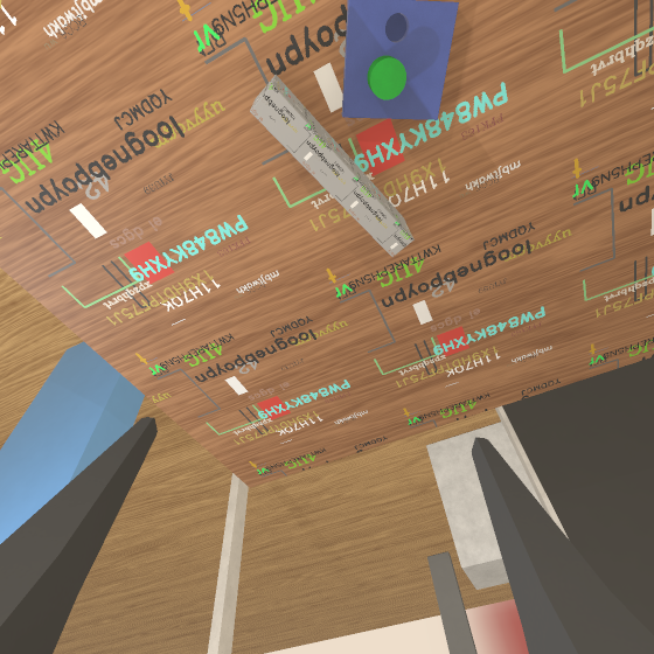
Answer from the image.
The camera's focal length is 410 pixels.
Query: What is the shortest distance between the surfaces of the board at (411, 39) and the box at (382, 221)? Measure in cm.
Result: 2.1 centimetres
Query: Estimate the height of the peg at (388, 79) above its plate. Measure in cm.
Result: 2.0 centimetres
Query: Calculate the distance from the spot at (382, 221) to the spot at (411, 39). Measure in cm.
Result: 15.9 centimetres
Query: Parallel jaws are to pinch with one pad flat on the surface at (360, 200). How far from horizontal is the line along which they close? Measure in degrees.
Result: 90 deg
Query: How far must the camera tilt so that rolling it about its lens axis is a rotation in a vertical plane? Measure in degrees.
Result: 52 deg
